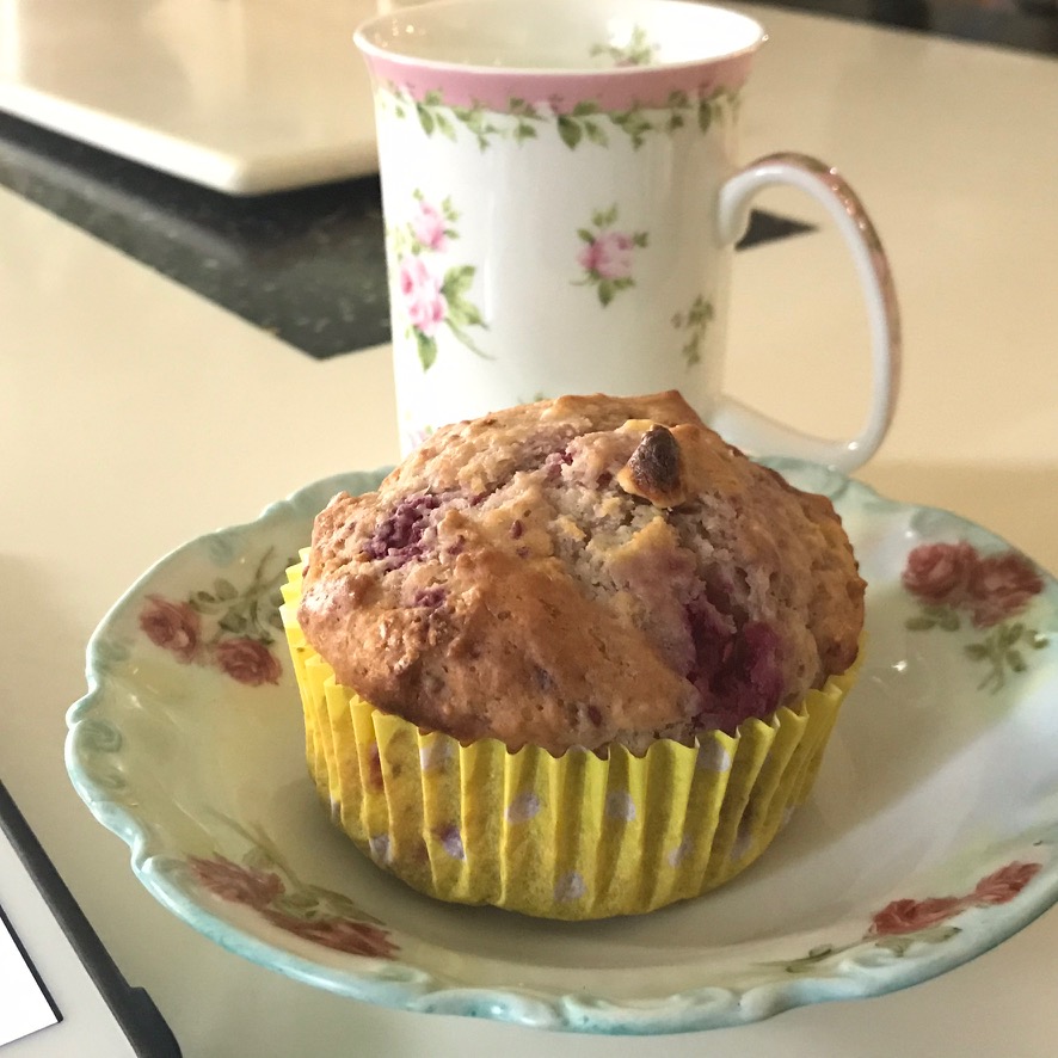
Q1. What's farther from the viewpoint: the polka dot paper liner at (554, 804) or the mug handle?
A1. the mug handle

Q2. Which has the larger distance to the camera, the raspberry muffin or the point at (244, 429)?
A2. the point at (244, 429)

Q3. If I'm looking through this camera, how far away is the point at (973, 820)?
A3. 25.8 cm

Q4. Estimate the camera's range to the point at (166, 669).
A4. 27.5 cm

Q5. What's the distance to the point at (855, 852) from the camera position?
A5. 26.3 cm

